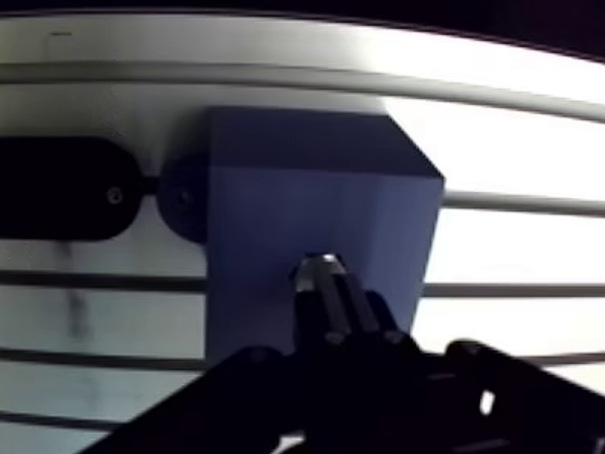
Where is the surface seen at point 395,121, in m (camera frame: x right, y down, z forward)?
(0.040, -0.045, 0.245)

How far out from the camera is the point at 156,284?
0.896ft

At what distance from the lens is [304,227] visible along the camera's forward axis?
184mm

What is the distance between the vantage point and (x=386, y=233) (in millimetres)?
189

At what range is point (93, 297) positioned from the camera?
0.27 meters

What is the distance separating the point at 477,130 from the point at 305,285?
0.12 metres

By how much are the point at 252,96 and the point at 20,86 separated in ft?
0.32

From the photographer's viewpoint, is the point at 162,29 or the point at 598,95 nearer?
the point at 162,29

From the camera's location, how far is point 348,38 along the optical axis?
0.744 feet

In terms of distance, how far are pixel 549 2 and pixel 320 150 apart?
0.13m

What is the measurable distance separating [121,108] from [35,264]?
8.8 cm

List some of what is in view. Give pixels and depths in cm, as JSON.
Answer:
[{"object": "blue block", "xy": [322, 200], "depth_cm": 18.0}, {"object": "black oval fixture", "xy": [31, 186], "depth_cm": 22.5}]

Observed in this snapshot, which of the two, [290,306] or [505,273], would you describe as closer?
[290,306]

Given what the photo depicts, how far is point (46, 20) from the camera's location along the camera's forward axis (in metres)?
0.21

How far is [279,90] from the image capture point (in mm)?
234

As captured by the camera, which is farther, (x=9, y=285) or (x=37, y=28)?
(x=9, y=285)

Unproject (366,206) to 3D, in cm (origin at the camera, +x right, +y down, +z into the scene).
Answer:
(2.0, -0.6, 18.4)

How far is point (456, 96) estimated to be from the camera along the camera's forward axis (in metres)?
0.25
